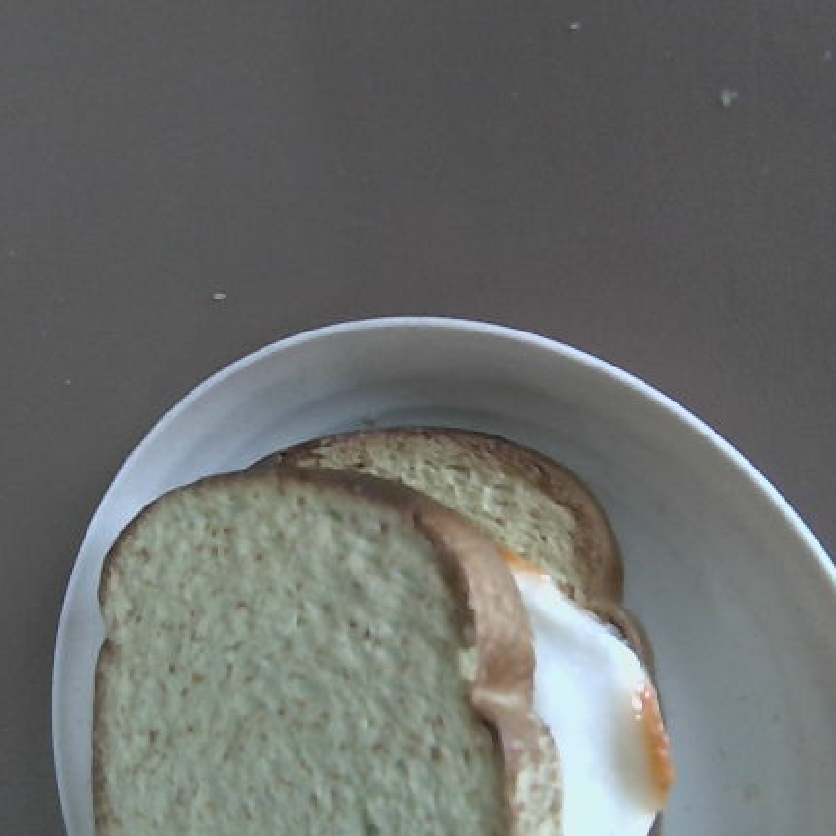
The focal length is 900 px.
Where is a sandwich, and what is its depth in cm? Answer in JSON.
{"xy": [331, 753], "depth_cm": 15.9}
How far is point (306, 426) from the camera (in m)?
0.218
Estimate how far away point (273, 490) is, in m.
0.165
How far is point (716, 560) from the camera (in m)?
0.182
